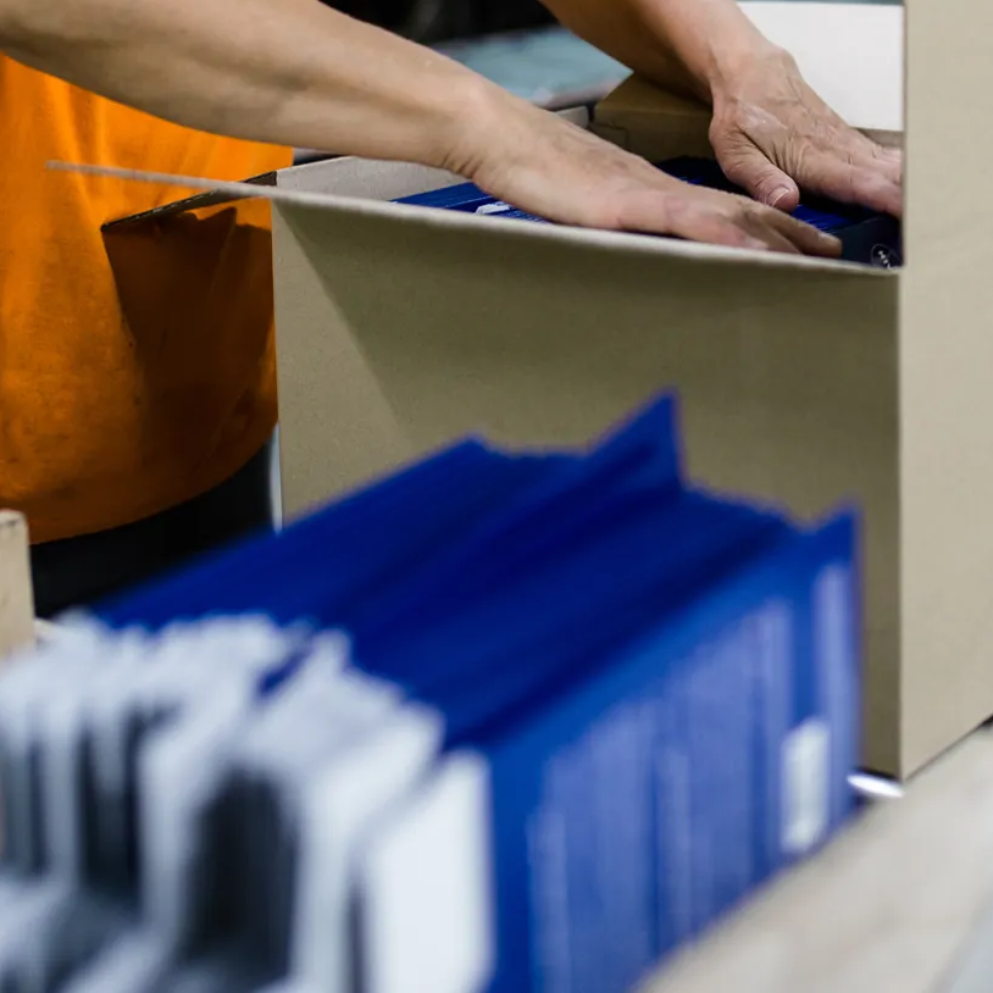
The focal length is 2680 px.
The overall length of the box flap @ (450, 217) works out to 361 millimetres.
